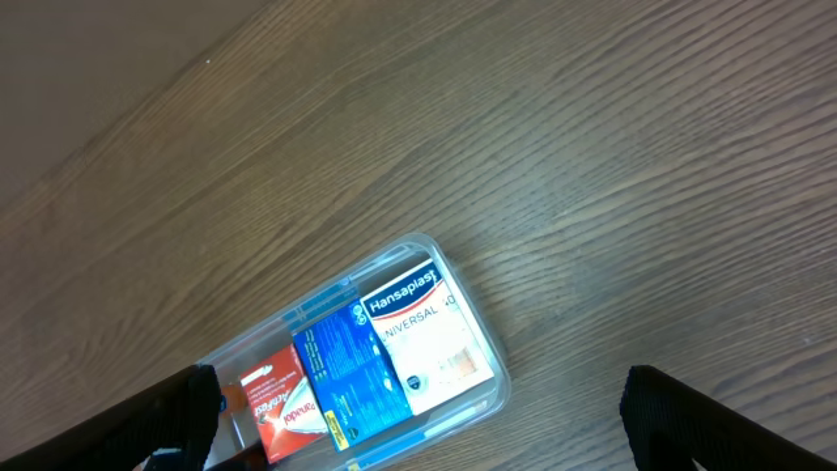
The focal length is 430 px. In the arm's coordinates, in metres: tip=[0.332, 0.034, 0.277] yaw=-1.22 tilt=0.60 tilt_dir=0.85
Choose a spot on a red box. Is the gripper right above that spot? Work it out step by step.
Red box: at (277, 387)
Where the gripper would land: (518, 305)
Gap right in the picture: about -0.219 m
Gap up in the picture: about -0.083 m
Picture right, in the arm's axes = (cos(yaw), sin(yaw)) = (cos(-1.22), sin(-1.22)) = (0.344, -0.939)
Picture up, in the arm's axes = (-sin(yaw), cos(yaw)) = (0.939, 0.344)
Move = gap right * picture right + gap up * picture up = -0.219 * (0.344, -0.939) + (-0.083) * (0.939, 0.344) = (-0.153, 0.177) m
Target = tip + move = (0.332, 0.034) + (-0.153, 0.177) = (0.179, 0.211) m
Distance to move = sqrt((-0.153)^2 + 0.177^2) = 0.234 m
Lined up (within 0.02 m)? 0.234 >= 0.02, so no
